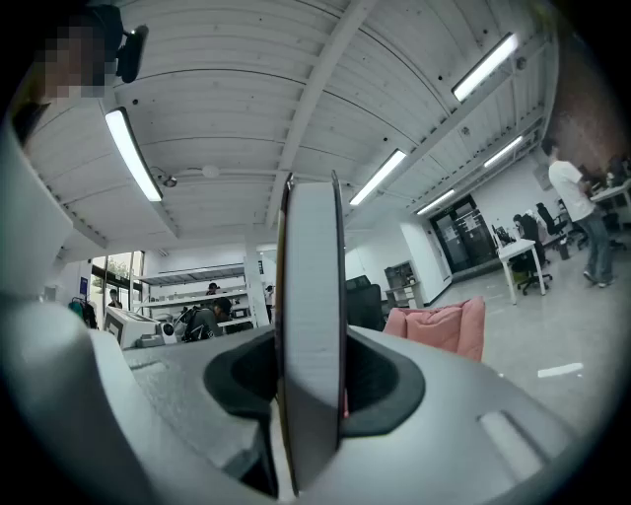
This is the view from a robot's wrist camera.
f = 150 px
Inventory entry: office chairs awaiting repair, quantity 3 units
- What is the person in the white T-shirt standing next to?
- The person in the white T-shirt is standing next to a white table.
- What's the camera depth reading for pixel (327,169) in m? Tell me briefly.
- I'd estimate 2.24 m.
- Pick the nearer of pixel (407,293) and pixel (217,223). Tell me briefly.
- The closer one is pixel (217,223).
- If I'm looking through this camera, how far away is the point at (310,297) in m? Tell me briefly.
- 0.09 m.
- Looking at this photo, what's the depth of pixel (403,280) in m? Tell me briefly.
- Somewhere near 3.77 m.
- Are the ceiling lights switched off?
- No, the ceiling lights are switched on.
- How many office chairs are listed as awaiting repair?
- The entry lists 3 units awaiting repair.
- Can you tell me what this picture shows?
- It is a fisheye view of a bright workspace with people, desks and chairs, with a pale, flat upright object held by the gripper in the foreground.
